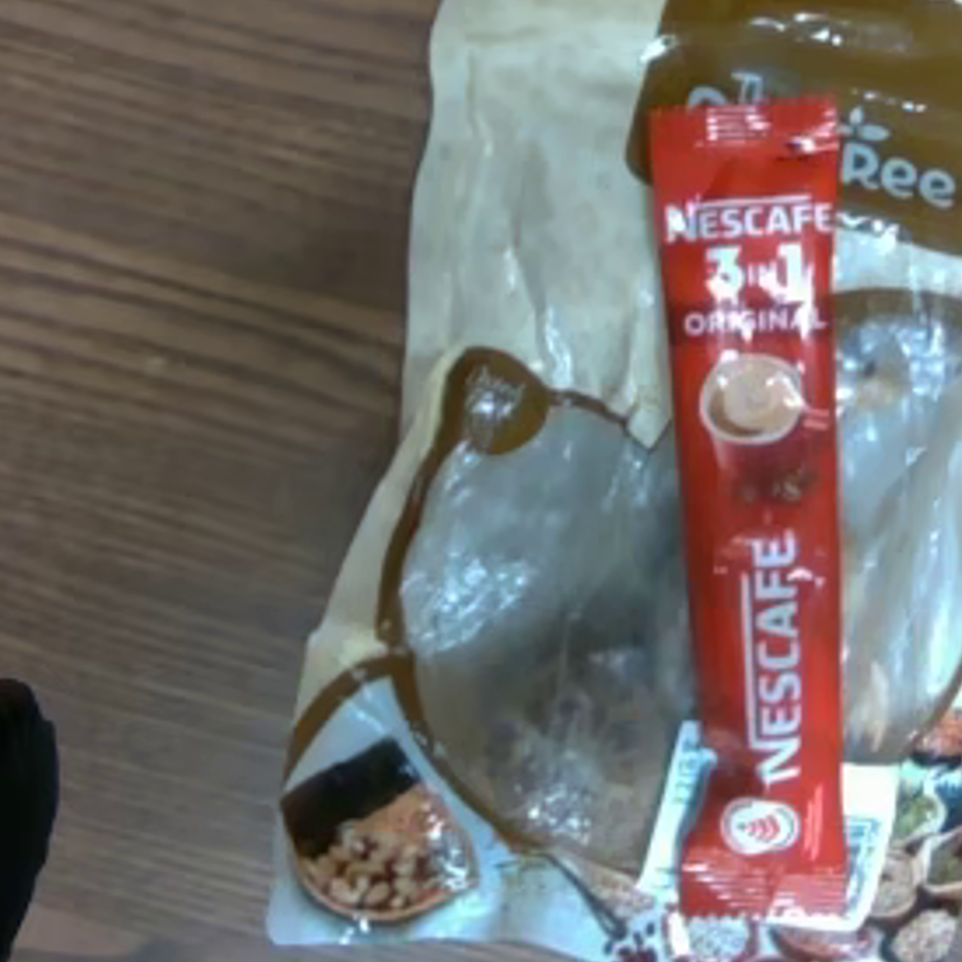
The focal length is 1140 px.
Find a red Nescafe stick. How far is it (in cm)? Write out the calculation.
Pixel: (746, 162)
Edges: (683, 510), (834, 508)
Span in the image = sqrt((834 - 683)^2 + (510 - 508)^2) = 151 px
Physical span: about 2.7 cm
Depth = focal length * physical span / span in the image = 1140 * 2.7 / 151 = 20.4 cm
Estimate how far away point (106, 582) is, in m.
0.255
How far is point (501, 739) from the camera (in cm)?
22.7
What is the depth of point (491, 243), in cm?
22.2
